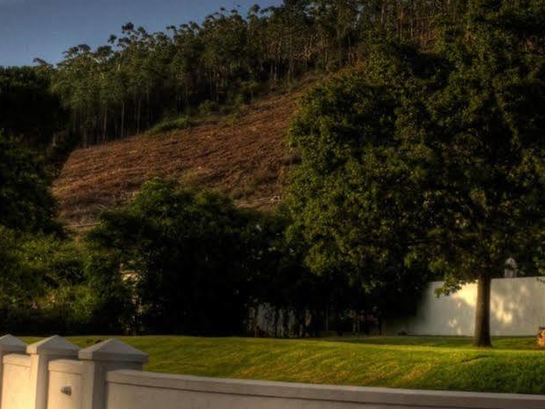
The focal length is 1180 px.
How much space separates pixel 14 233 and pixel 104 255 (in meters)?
4.97

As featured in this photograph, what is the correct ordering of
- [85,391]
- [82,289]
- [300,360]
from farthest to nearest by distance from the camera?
[82,289] > [300,360] > [85,391]

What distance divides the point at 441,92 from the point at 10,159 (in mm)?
25800

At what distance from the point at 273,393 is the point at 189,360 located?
15.6 metres

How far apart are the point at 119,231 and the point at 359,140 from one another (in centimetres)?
1646

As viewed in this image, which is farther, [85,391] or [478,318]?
[478,318]

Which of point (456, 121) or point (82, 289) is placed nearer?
point (456, 121)

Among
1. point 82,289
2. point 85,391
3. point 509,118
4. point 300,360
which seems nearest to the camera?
point 85,391

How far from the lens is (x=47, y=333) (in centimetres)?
4707

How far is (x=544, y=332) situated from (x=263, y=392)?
20.0m

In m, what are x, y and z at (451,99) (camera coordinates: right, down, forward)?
(4.73, -2.77, 30.91)

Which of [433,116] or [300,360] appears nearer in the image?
[300,360]

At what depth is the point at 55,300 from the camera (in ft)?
163

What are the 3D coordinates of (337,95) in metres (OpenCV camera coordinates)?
(1.86, -3.07, 33.17)

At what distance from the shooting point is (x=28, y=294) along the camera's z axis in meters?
38.1

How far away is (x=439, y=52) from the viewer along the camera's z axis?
33158 mm

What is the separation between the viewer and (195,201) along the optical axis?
156 feet

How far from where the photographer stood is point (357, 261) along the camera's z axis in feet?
106

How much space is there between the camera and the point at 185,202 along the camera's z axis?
47.3m

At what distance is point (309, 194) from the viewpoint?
3353 cm

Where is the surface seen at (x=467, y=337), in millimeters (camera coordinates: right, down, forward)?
(6880, 4666, 41006)

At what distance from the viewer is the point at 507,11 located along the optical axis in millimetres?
31656

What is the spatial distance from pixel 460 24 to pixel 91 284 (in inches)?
769
